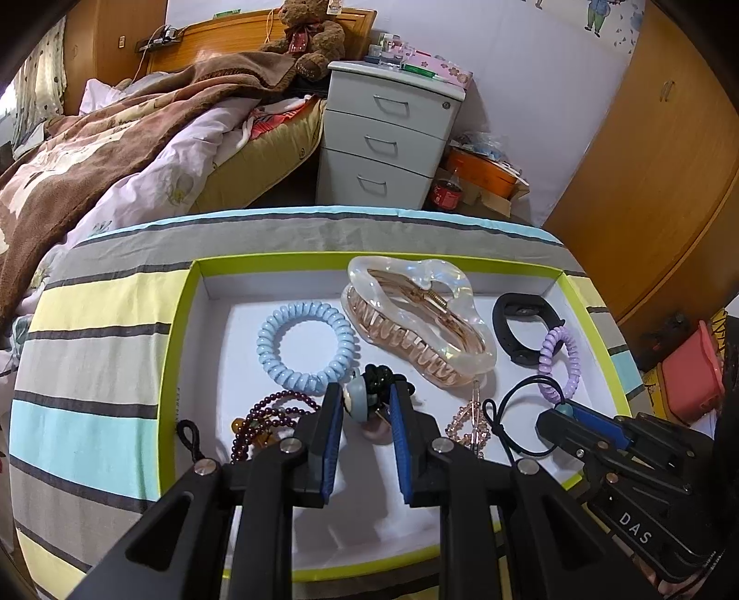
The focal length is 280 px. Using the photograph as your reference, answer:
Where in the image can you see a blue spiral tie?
(305, 346)

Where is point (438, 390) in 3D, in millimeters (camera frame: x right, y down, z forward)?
(40, 41, 152)

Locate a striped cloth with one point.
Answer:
[93, 333]

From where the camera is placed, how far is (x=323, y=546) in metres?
0.096

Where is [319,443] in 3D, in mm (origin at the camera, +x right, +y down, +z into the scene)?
(-14, 38, 78)

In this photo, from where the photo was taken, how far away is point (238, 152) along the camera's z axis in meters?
0.525

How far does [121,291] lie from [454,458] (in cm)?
21.9

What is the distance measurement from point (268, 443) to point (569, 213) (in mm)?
1310

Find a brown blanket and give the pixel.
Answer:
[116,139]

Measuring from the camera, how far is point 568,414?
12.9cm

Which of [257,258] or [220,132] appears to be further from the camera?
[220,132]

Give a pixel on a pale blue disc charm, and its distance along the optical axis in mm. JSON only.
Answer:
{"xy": [354, 400], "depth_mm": 112}

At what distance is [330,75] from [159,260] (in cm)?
86.5

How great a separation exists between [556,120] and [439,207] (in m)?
0.729

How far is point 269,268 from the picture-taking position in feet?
0.494

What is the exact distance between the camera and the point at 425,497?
6.4 cm

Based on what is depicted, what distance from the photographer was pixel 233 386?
131 millimetres

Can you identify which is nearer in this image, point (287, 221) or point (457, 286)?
point (457, 286)

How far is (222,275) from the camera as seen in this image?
5.71 inches

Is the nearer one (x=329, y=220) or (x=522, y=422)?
(x=522, y=422)

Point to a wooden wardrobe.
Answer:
[647,162]

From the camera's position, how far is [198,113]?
0.408 meters
